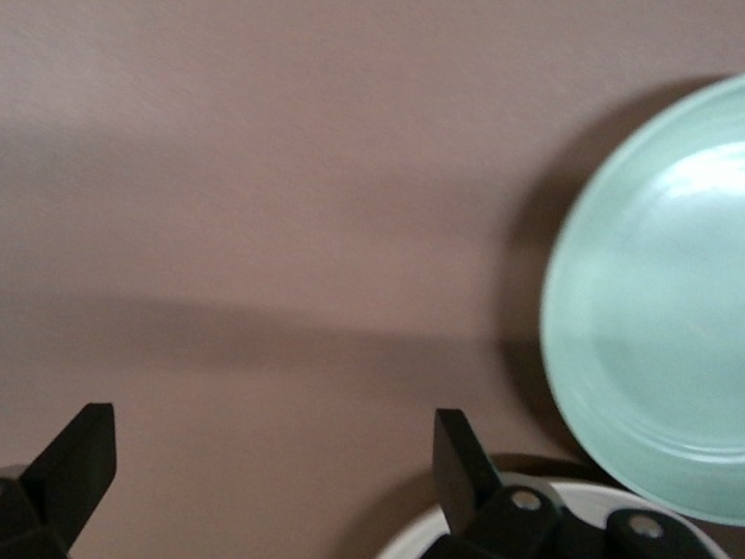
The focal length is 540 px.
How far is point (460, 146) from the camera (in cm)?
24.0
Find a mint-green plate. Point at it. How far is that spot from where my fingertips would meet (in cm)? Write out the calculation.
Where the fingertips would meet: pixel (275, 434), depth: about 16.4 cm
Mint-green plate: pixel (647, 287), depth: about 24.0 cm
Forward = object depth - fingertip depth = 24.0 - 16.4 = 7.6 cm
Right of the fingertips: about 16.1 cm
Down from the fingertips: about -3.7 cm
Total distance = sqrt(forward^2 + right^2 + down^2) = sqrt(7.6^2 + 16.1^2 + (-3.7)^2) = 18.2 cm
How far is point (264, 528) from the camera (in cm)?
27.4
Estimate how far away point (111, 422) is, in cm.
14.8
